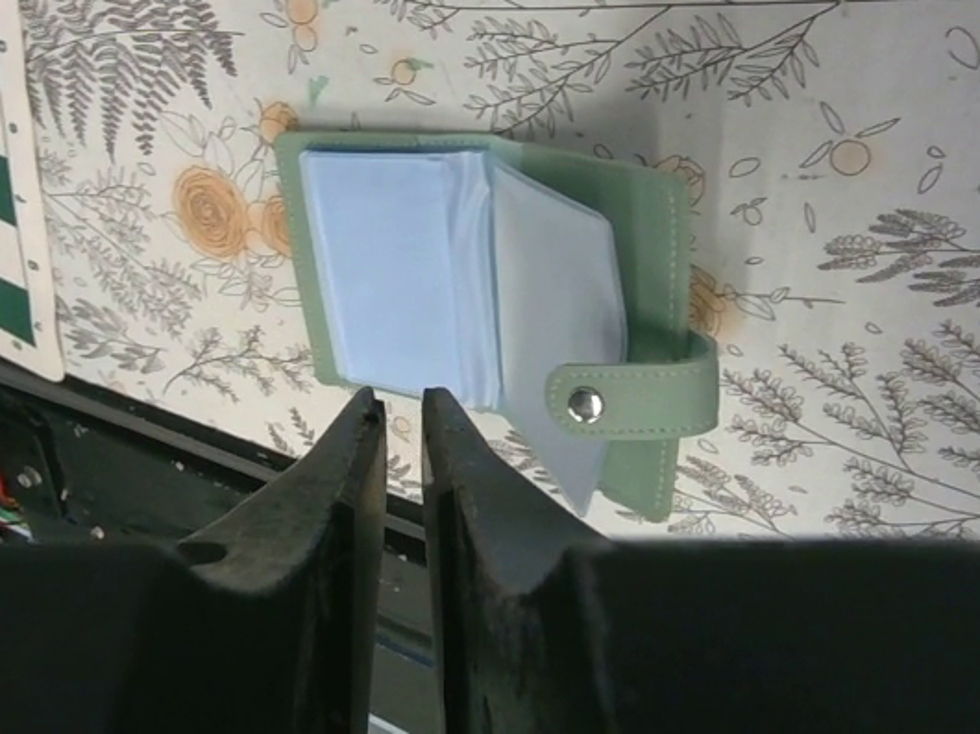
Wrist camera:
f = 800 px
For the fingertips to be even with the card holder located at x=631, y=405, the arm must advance 0.030 m.
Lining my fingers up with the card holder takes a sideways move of 0.058 m to the right.
